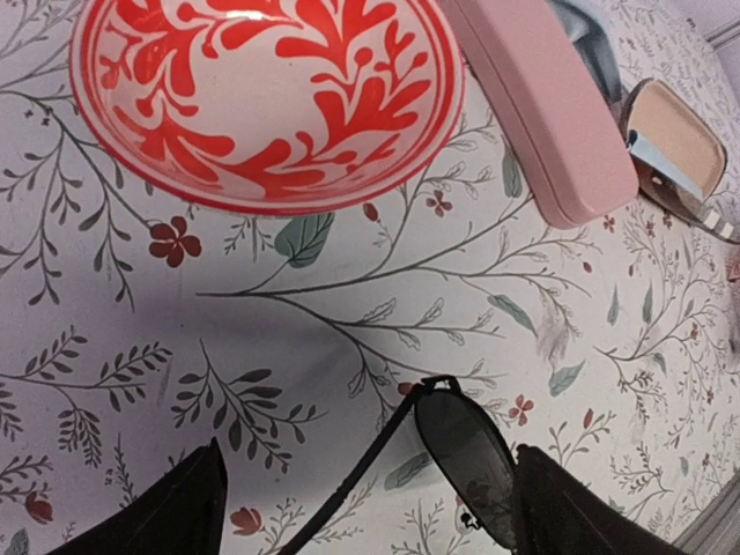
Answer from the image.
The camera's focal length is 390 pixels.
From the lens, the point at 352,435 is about 13.9 cm away.
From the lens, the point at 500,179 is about 18.5 cm away.
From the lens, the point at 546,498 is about 7.4 cm away.
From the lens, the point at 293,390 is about 13.5 cm away.
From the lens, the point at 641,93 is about 20.1 cm away.
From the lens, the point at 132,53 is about 9.6 cm away.
